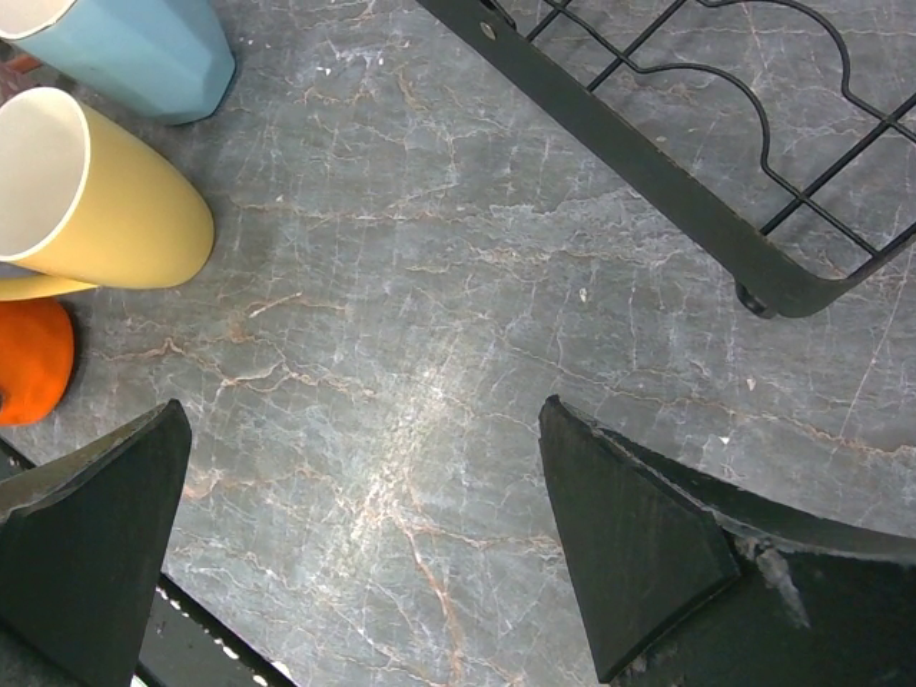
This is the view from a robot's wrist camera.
[INFO] left/right shift for the yellow cup @ (x=88, y=213): Left: 118 millimeters
[INFO] range to the yellow cup @ (x=88, y=213): 263 millimeters
[INFO] fingertip plane to the orange mug @ (x=7, y=339): 132 millimeters
[INFO] the orange mug @ (x=7, y=339) left-right relation to gripper: Left
